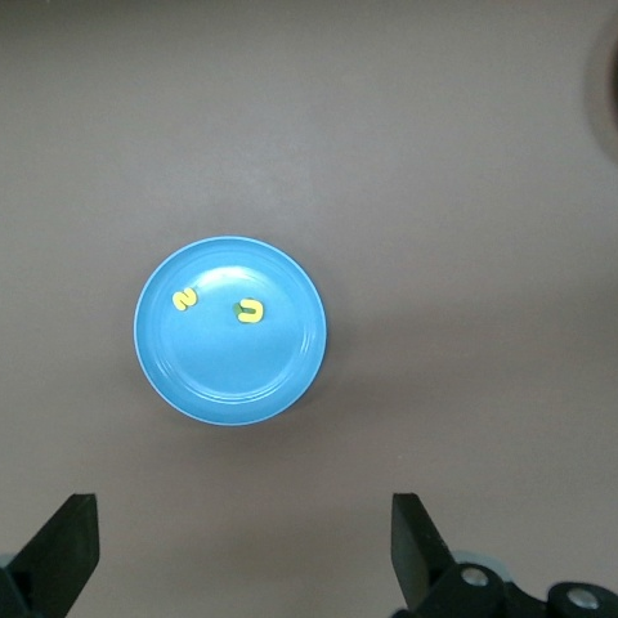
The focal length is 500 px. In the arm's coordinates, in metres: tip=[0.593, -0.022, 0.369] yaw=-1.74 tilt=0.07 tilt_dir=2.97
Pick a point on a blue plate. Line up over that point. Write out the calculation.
Blue plate: at (249, 367)
Spot straight below the gripper: (268, 318)
Offset right in the image ≈ -0.022 m
Offset up in the image ≈ -0.053 m
Image right, in the arm's axes = (cos(yaw), sin(yaw)) = (cos(-1.74), sin(-1.74)) = (-0.168, -0.986)
Image up, in the arm's axes = (-sin(yaw), cos(yaw)) = (0.986, -0.168)
Move = offset right * image right + offset up * image up = -0.022 * (-0.168, -0.986) + (-0.053) * (0.986, -0.168) = (-0.049, 0.031) m
New position = tip + move = (0.593, -0.022) + (-0.049, 0.031) = (0.544, 0.009) m
Distance to move = sqrt((-0.049)^2 + 0.031^2) = 0.058 m
Lined up before moving (within 0.02 m)? 0.058 >= 0.02, so no
